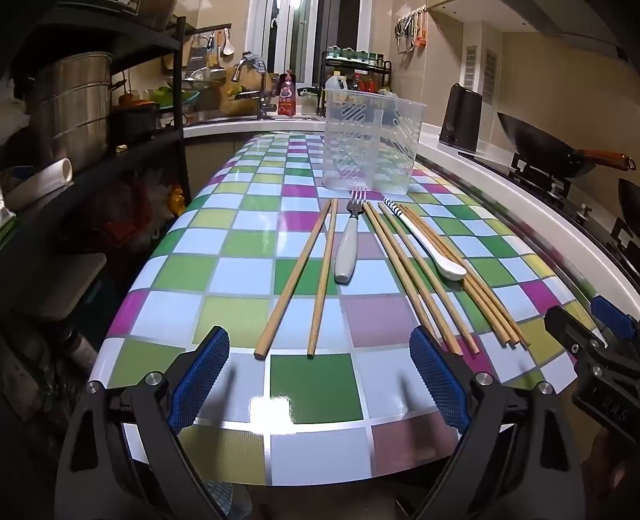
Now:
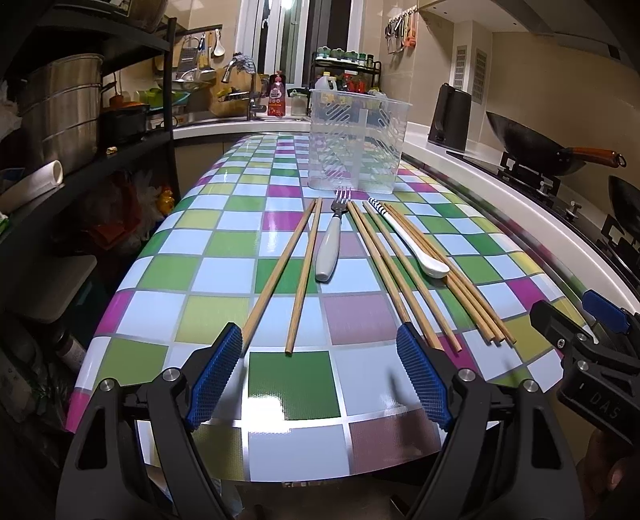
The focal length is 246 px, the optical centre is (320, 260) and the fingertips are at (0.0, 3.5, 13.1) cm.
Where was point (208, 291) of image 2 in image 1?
[226, 292]
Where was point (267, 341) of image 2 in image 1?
[288, 343]
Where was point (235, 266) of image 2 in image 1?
[253, 266]
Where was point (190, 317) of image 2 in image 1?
[208, 319]
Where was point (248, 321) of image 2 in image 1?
[269, 323]
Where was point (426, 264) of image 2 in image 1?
[443, 266]
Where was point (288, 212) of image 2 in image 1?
[303, 212]
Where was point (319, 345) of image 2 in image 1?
[341, 347]
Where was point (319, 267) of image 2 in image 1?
[338, 268]
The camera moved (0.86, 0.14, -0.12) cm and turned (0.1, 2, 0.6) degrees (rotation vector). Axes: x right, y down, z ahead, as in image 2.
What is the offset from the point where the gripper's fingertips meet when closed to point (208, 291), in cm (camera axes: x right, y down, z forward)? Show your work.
Match in image 1: (226, 292)
Lens distortion: small
With the camera's turn undone = (226, 292) rotated by (-0.1, -2, -0.6) degrees = (216, 294)
Shift in x = 216 − 208 = 8 px, too small to triangulate
Depth by eye ≈ 17.2 cm
Right of the camera ≈ -8.5 cm
Down from the camera ≈ 2.4 cm
From the fingertips = (right, down, depth) − fingertips = (-8.5, 2.4, 17.2) − (0.0, 3.5, 13.1) = (-8.5, -1.1, 4.1) cm
Between the fingers? no
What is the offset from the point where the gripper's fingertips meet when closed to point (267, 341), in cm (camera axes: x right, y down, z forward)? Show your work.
Match in image 1: (288, 343)
Lens distortion: too large to triangulate
Depth by eye ≈ 14.5 cm
Right of the camera ≈ -3.3 cm
Down from the camera ≈ 5.0 cm
From the fingertips = (right, down, depth) − fingertips = (-3.3, 5.0, 14.5) − (0.0, 3.5, 13.1) = (-3.3, 1.5, 1.4) cm
Between the fingers? no
